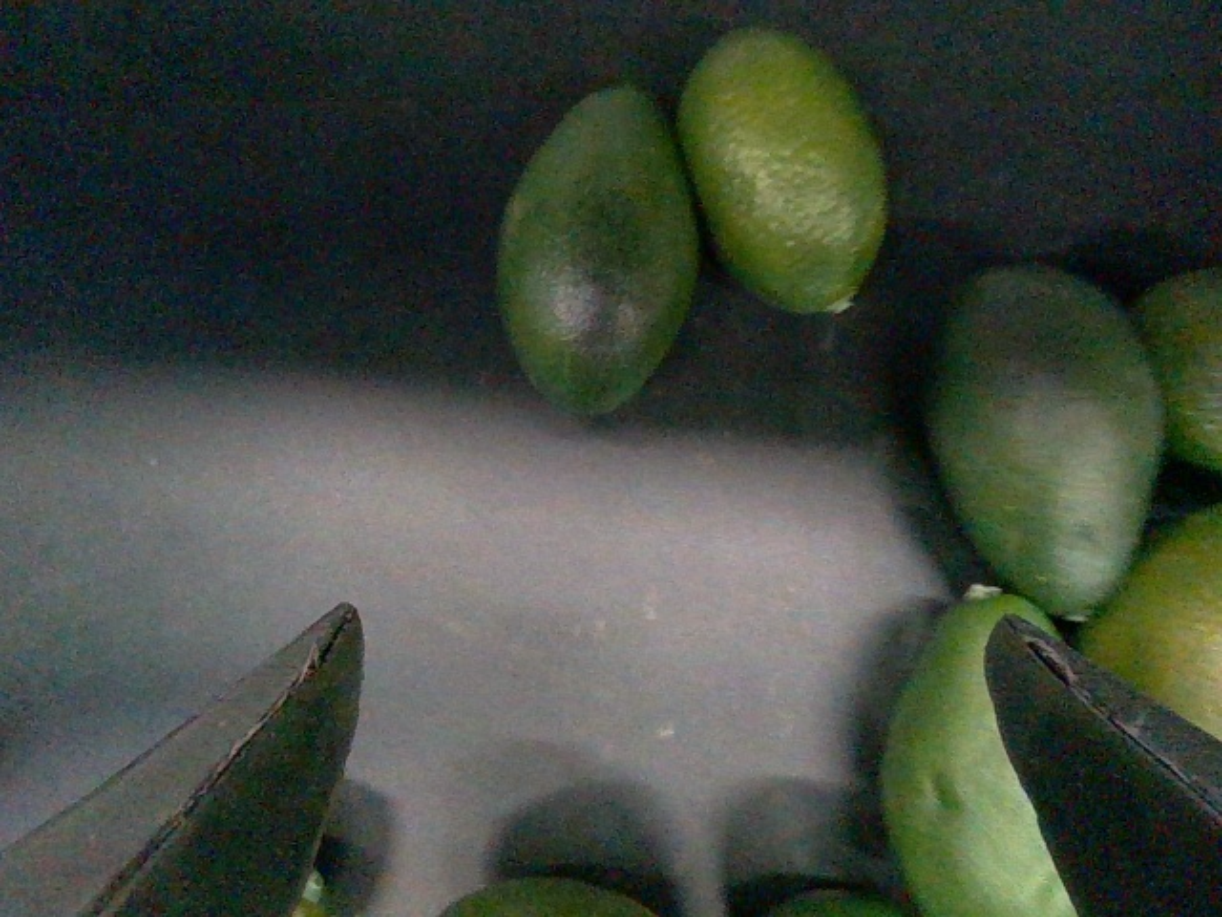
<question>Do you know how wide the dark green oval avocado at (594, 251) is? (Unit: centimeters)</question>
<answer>6 centimeters.</answer>
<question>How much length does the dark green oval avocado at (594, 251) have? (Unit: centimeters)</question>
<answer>10 centimeters.</answer>
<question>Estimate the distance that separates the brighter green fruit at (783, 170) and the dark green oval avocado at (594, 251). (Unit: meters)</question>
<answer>0.06 meters.</answer>
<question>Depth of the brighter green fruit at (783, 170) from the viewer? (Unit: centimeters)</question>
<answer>21 centimeters.</answer>
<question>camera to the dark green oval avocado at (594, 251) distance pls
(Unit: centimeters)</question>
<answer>20 centimeters.</answer>
